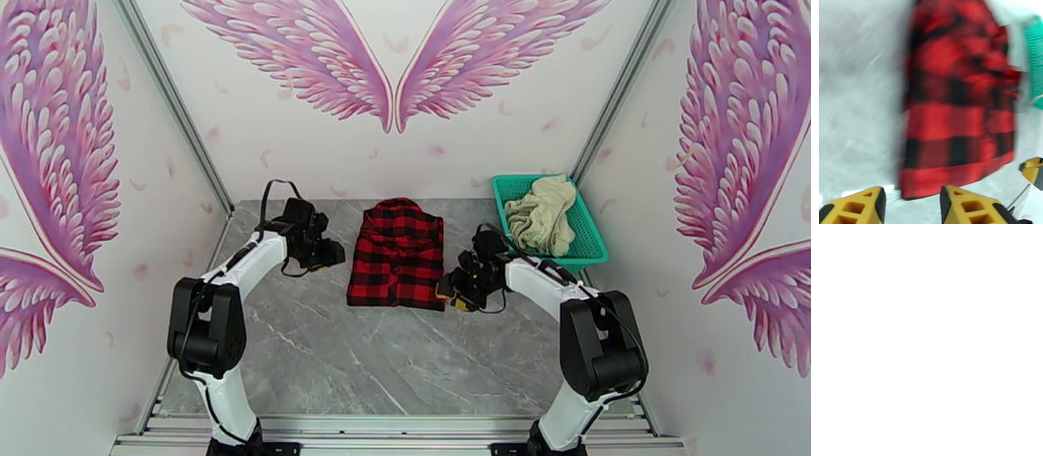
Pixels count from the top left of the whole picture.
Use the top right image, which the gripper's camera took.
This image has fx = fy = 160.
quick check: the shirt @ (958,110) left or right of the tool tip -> right
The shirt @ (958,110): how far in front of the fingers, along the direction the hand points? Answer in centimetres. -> 11.5 cm
